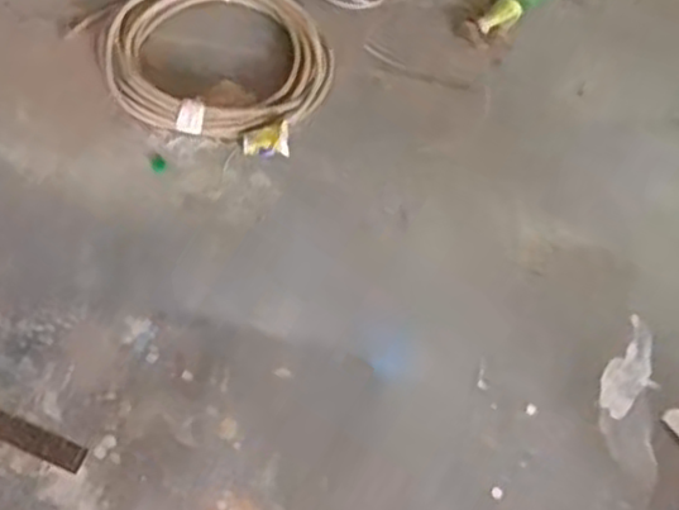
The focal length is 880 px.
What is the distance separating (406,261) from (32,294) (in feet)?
2.278

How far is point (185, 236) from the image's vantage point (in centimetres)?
158.8

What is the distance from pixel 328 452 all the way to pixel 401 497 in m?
0.136

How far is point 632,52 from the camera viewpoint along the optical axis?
1.993 metres

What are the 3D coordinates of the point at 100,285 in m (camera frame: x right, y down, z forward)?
(-0.423, 0.052, 1.517)

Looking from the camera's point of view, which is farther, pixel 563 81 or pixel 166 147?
pixel 563 81

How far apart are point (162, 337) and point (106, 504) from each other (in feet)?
0.994

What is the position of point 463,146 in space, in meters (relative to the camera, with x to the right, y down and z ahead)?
(0.232, -0.209, 1.825)

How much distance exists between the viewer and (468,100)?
1871mm

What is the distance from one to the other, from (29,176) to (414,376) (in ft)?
2.572

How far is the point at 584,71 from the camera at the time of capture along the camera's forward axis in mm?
1951

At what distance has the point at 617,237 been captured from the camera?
1.786m

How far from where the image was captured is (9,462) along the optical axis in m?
1.326

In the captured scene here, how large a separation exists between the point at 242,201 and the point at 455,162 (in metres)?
0.436

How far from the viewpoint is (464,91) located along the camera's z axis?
1.876 m

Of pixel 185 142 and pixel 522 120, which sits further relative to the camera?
pixel 522 120

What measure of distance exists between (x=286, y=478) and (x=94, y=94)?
0.836 m

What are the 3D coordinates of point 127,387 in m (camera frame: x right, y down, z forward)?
(-0.357, 0.222, 1.436)

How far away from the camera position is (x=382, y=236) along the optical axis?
1716 millimetres

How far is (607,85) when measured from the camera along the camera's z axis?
194.1 centimetres
